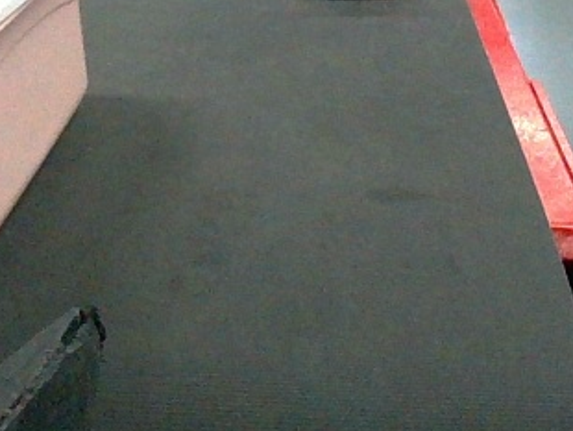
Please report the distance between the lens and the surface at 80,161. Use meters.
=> 0.551 meters
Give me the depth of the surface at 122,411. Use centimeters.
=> 37.5 centimeters
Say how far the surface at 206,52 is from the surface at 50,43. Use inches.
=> 9.2 inches
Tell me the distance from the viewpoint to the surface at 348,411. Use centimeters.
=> 37.1 centimeters
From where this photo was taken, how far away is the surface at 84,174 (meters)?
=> 0.536 meters
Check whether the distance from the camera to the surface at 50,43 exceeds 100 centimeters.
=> Nope
